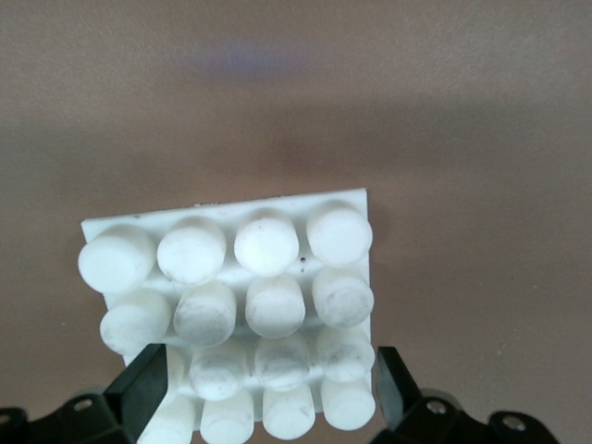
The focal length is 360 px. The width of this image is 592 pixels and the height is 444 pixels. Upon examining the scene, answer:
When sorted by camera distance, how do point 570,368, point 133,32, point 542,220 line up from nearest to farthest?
1. point 133,32
2. point 542,220
3. point 570,368

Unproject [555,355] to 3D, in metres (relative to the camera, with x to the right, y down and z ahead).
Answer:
(0.153, 0.079, 0.211)

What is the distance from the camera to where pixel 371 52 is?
0.485 feet

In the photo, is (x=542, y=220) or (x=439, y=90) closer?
(x=439, y=90)

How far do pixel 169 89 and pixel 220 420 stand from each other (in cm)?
15.9

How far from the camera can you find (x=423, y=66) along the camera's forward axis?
0.152m

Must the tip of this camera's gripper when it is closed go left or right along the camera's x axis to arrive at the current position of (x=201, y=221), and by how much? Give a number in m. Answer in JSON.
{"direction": "left", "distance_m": 0.031}

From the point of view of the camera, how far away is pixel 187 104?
0.147m

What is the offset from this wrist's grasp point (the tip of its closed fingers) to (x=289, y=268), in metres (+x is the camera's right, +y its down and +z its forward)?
(0.006, -0.038, 0.010)

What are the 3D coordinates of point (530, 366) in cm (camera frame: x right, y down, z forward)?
(13.9, 8.6, 21.2)

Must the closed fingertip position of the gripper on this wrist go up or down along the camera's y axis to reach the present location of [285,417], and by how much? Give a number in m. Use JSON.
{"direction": "down", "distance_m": 0.040}

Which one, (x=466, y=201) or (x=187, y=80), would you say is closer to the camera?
(x=187, y=80)

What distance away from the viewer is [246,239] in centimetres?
15.0

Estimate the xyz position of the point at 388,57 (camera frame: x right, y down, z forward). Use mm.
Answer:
(38, -69, 149)

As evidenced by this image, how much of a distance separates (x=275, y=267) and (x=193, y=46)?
0.312ft

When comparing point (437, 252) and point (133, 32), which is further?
point (437, 252)

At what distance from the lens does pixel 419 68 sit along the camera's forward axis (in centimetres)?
15.2

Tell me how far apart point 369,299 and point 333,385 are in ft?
0.199

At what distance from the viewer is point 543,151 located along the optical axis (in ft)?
0.557

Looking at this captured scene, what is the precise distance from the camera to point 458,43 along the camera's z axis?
15.0cm

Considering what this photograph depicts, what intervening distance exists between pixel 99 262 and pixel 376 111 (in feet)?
0.434

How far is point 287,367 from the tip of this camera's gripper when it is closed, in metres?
0.012

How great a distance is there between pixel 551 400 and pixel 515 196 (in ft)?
0.466

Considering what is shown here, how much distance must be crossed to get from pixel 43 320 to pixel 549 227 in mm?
257

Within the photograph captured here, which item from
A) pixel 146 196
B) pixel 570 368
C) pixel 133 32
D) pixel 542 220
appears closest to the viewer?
pixel 133 32

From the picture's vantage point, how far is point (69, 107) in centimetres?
14.3

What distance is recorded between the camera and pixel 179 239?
147 millimetres
